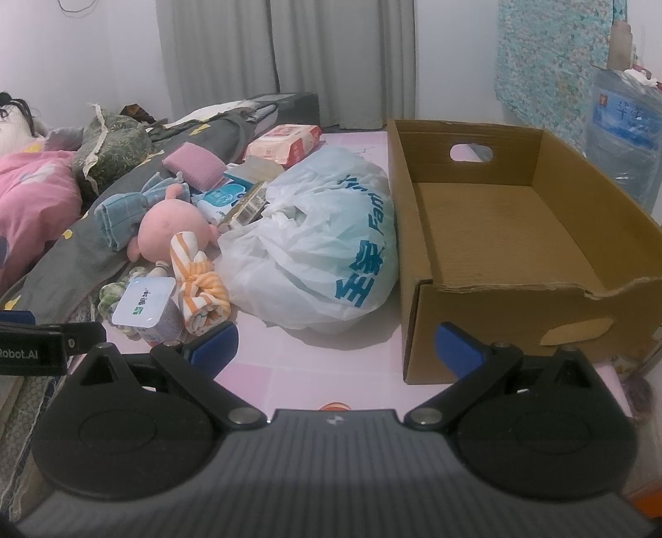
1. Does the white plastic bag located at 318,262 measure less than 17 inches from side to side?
yep
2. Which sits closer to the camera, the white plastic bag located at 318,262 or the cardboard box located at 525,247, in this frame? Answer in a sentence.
The white plastic bag is nearer the lens.
